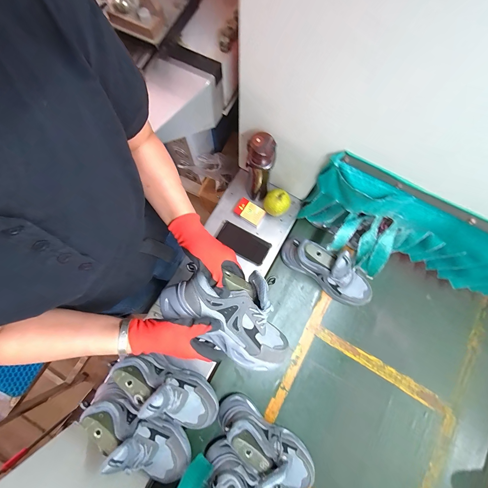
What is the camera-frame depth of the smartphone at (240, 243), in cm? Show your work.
Opposite edges: (219, 230), (266, 256)
Real span across the line of sight: about 16.1 cm
Span in the image = sqrt((266 - 219)^2 + (256 - 230)^2) = 54 px
Focal length: about 230 px
Depth = focal length * real span / span in the image = 230 * 16.1 / 54 = 68.6 cm
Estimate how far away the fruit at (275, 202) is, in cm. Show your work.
Opposite edges: (277, 188), (277, 217)
Real span across the line of sight: about 8.7 cm
Span in the image = 217 - 188 = 29 px
Depth = focal length * real span / span in the image = 230 * 8.7 / 29 = 69.0 cm
